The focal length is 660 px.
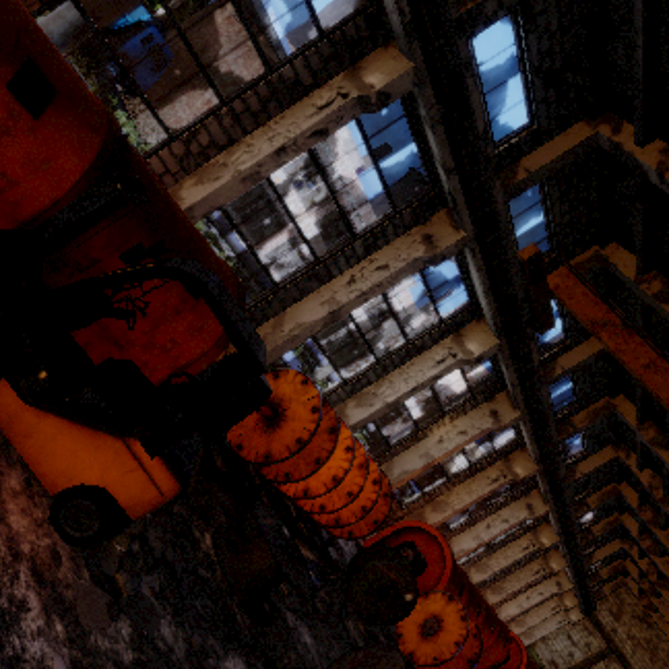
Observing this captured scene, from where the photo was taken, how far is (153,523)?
7191 millimetres

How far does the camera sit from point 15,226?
6489 millimetres

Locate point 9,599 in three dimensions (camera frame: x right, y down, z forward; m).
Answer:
(-2.36, 1.92, 4.58)

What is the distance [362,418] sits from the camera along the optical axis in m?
18.4

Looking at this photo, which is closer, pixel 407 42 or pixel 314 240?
pixel 407 42

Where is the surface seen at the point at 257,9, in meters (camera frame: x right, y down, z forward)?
(-3.41, -13.90, 28.34)

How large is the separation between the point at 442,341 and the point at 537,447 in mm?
7629

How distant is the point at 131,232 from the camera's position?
23.9 feet

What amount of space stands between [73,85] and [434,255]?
951 cm

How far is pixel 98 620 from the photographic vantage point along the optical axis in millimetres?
5485

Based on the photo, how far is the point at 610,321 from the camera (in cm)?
1623

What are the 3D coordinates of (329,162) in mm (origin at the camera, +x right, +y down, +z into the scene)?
(-421, -9638, 37259)

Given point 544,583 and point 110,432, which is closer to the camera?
point 110,432

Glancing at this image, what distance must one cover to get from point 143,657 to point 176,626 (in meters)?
0.96

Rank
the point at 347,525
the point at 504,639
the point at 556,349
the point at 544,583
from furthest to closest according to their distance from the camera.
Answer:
the point at 544,583 → the point at 504,639 → the point at 556,349 → the point at 347,525

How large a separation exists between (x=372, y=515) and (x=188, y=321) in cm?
852

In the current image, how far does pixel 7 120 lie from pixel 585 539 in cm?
3651

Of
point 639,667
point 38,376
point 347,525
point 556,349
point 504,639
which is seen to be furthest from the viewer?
point 639,667

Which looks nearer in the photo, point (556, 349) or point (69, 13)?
point (69, 13)

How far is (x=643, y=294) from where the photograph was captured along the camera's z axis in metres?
17.7

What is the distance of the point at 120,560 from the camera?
6306 millimetres

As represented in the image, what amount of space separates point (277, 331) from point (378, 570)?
5.79 metres

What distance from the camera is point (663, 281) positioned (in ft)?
57.3
